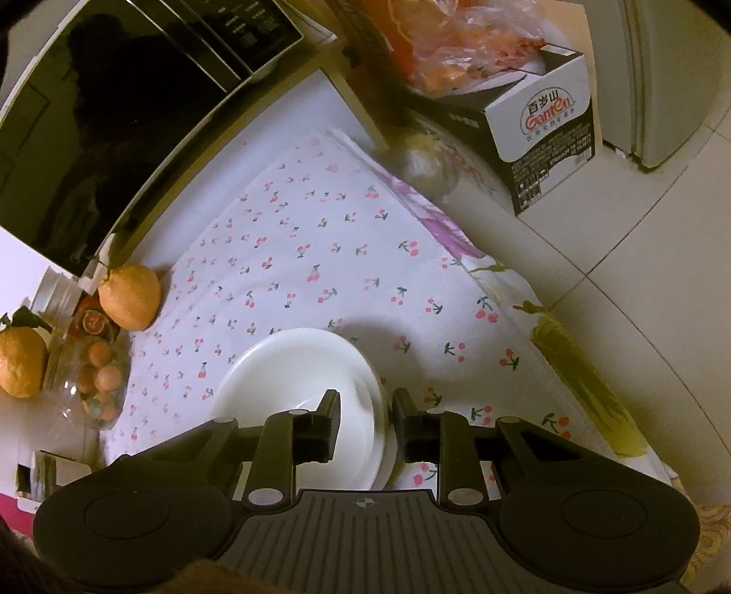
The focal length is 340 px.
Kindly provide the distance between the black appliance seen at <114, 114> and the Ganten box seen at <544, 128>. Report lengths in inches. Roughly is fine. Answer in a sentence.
Measured point to point, the black appliance seen at <114, 114> and the Ganten box seen at <544, 128> are 23 inches apart.
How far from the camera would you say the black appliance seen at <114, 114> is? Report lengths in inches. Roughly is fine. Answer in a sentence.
The distance between the lens and the black appliance seen at <114, 114> is 10 inches.
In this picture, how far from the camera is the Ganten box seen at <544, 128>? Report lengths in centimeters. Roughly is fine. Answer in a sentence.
From the lens, the Ganten box seen at <544, 128> is about 42 centimeters away.
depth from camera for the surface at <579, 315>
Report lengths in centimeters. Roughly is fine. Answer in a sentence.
The surface at <579, 315> lies at roughly 44 centimeters from the camera.
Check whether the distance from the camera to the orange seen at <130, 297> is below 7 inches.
No
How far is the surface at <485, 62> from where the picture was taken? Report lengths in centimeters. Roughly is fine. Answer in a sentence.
In camera coordinates, the surface at <485, 62> has a depth of 37 centimeters.
